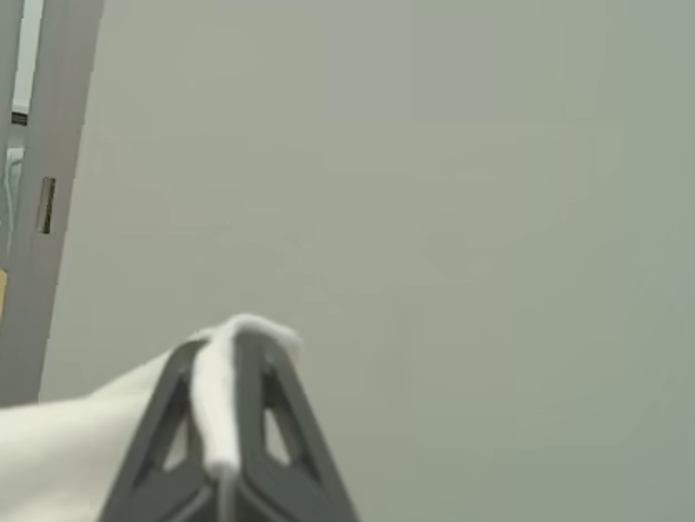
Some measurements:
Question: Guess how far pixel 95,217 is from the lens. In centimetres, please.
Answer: 49.0 centimetres.

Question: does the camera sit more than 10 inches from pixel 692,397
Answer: Yes.

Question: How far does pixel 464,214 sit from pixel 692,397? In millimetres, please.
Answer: 204 millimetres.

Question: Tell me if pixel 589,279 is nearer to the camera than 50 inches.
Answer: Yes.

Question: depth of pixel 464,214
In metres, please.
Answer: 0.520 metres.

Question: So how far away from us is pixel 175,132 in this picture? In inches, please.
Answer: 18.9 inches.

